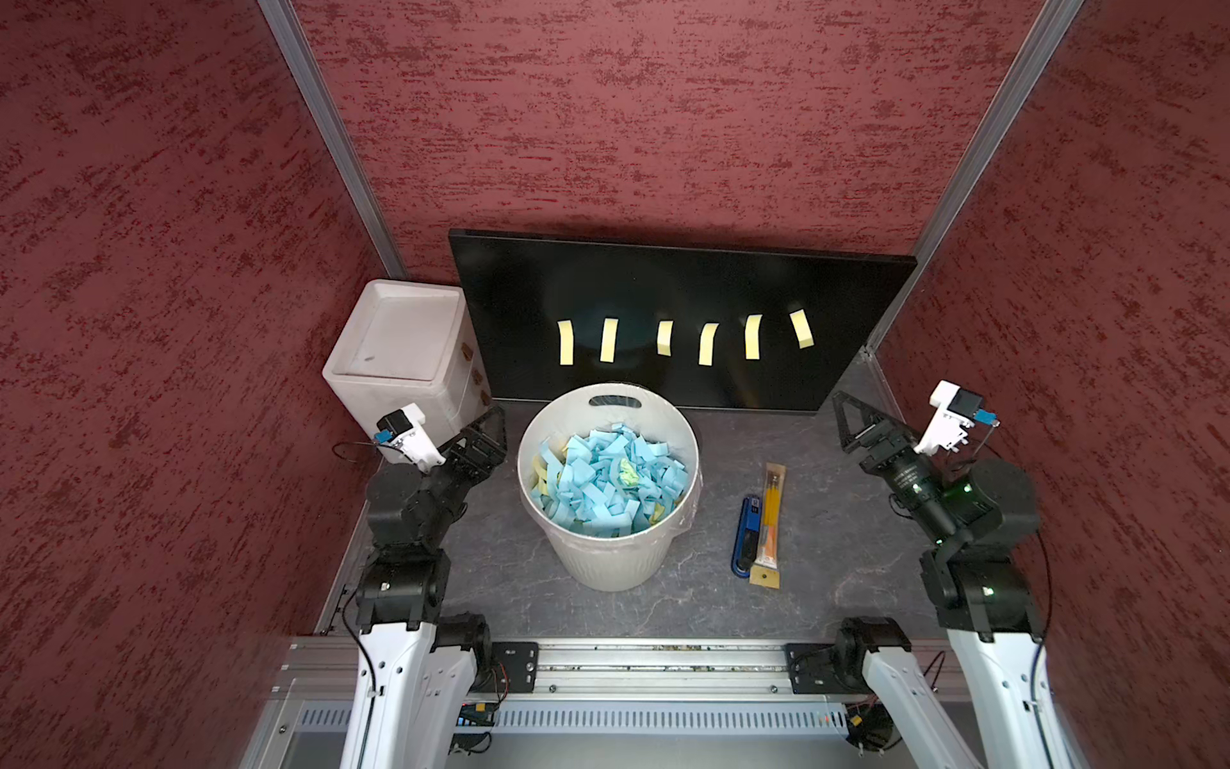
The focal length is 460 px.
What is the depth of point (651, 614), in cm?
81.1
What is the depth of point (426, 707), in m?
0.562
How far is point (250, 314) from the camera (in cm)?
68.1
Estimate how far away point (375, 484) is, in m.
0.502
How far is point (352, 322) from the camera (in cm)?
87.3
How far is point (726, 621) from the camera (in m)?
0.805
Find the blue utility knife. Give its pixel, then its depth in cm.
(745, 545), 85.9 cm
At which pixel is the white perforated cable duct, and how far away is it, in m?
(503, 716), 0.716 m
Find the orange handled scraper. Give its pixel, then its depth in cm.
(765, 573), 84.5 cm
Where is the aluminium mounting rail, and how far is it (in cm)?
(573, 670), 76.7 cm
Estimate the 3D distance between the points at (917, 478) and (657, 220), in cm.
70.2
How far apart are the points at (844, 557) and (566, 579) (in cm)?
52.2
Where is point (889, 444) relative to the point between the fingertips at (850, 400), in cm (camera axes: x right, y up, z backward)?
0.4, -4.7, 8.8
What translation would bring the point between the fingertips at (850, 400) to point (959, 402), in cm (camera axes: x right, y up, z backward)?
8.0, 0.3, 9.7
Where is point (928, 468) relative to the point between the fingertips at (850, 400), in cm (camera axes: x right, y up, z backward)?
4.7, -7.5, 9.3
